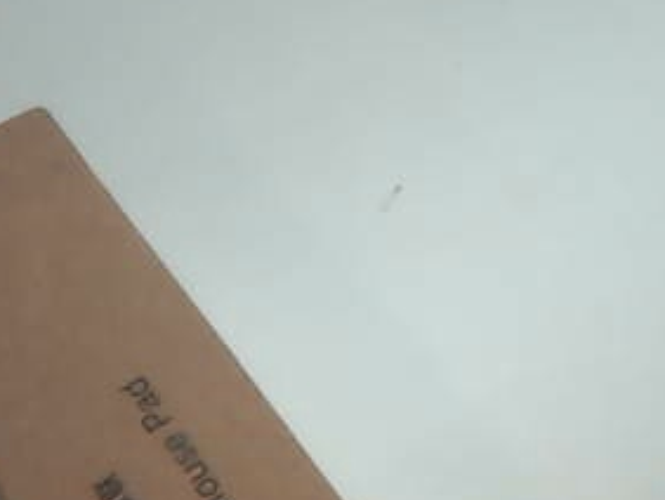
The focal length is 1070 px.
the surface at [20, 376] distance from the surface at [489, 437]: 14.1 cm
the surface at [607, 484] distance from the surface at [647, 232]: 10.1 cm
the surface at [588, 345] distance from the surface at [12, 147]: 19.0 cm
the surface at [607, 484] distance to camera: 32.1 cm
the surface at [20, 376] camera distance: 28.6 cm
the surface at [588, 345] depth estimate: 35.1 cm
